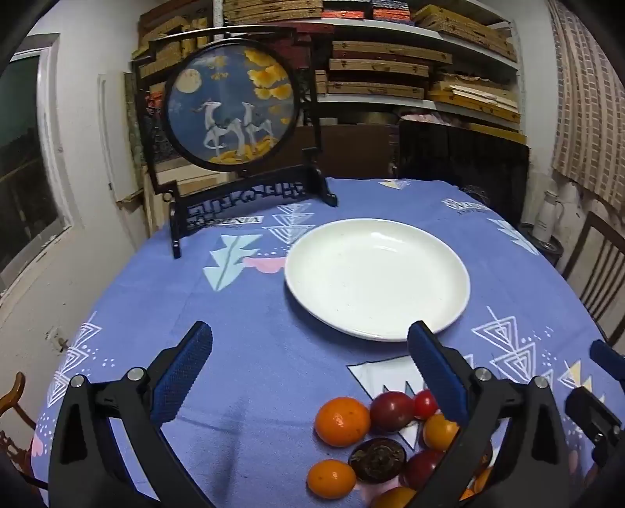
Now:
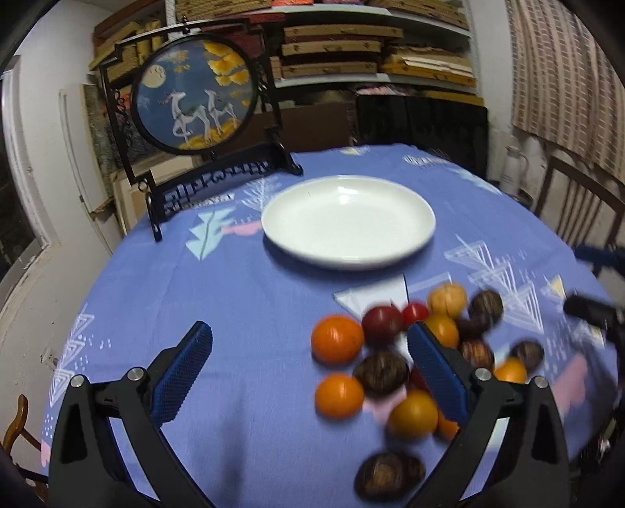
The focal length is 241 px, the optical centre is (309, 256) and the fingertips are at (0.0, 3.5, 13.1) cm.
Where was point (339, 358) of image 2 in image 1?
[340, 442]
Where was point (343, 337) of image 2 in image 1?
[347, 424]
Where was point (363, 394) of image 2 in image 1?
[354, 482]
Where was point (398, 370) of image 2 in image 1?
[395, 463]
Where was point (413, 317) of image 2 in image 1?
[425, 407]
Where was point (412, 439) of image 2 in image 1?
out of view
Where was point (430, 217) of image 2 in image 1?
[466, 288]
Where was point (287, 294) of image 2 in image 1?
[300, 355]
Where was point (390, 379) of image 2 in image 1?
[385, 471]
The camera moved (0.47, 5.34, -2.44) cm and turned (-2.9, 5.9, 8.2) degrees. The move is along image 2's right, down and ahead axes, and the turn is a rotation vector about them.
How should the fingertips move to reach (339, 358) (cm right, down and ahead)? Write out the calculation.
In image 1: (340, 442)
Lens distortion: too large to triangulate
Estimated depth: about 17.8 cm
Right of the camera: about 2.4 cm
Down from the camera: about 8.1 cm
Offset = (right, down, depth) - fingertips = (2.4, 8.1, 17.8) - (0.0, 3.5, 13.1) = (2.4, 4.6, 4.7) cm
Would closing now pinch that exact spot? no
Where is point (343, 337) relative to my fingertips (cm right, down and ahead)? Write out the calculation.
In image 1: (347, 424)
Lens distortion: too large to triangulate
Estimated depth: about 18.0 cm
Right of the camera: about 2.7 cm
Down from the camera: about 6.3 cm
Offset = (right, down, depth) - fingertips = (2.7, 6.3, 18.0) - (0.0, 3.5, 13.1) = (2.7, 2.8, 4.9) cm
Would closing now pinch that exact spot? no
